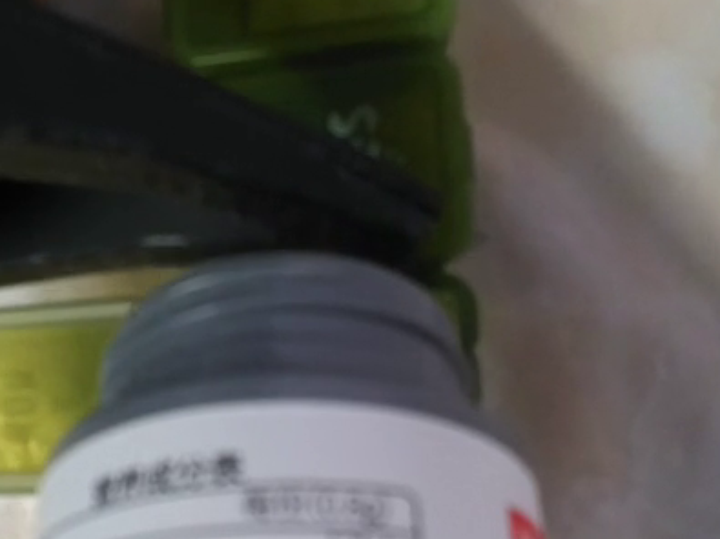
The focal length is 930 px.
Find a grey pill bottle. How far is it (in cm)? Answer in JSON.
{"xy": [290, 538], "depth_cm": 6.7}
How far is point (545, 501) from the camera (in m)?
0.13
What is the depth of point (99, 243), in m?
0.11
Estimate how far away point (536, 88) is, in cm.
13.9
